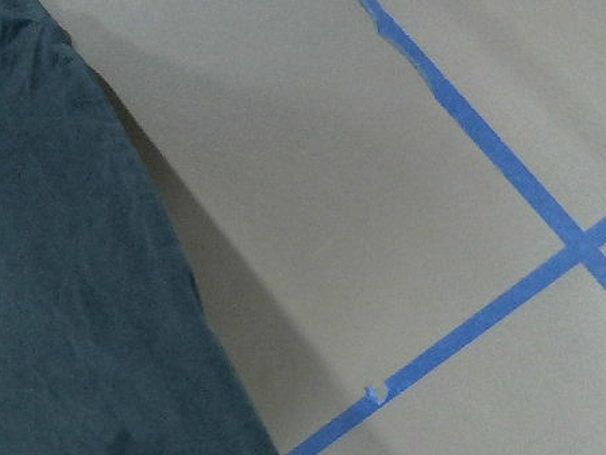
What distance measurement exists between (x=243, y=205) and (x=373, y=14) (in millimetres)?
116

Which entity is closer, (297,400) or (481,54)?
(481,54)

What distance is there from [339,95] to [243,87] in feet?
0.163

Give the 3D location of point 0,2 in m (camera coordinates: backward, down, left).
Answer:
(-0.328, -0.123, 0.164)

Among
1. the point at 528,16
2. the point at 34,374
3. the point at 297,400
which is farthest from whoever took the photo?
the point at 297,400

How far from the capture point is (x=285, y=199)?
0.327m

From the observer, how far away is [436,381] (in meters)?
0.329

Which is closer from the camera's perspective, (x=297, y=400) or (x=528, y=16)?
(x=528, y=16)

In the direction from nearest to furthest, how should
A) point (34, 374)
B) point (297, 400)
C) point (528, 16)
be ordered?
point (528, 16)
point (34, 374)
point (297, 400)

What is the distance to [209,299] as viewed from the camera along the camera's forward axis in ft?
1.120

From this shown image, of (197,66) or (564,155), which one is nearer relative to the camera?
(564,155)

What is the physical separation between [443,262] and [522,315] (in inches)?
1.81

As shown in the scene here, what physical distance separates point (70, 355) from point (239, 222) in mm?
109

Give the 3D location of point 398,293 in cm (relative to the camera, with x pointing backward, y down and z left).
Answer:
(-32.5, 3.4, -4.9)

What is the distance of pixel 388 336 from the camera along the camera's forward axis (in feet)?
1.080

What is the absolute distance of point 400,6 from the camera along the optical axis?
0.303 meters

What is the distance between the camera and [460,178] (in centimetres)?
31.1

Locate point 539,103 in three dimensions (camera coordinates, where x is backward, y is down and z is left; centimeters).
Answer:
(-30.1, -5.8, -11.0)

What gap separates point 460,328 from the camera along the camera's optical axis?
0.323 meters

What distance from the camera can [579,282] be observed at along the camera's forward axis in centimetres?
31.0

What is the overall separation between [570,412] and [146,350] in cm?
21.0

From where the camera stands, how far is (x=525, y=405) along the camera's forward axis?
32.3 cm

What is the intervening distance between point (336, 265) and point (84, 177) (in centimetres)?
13.7
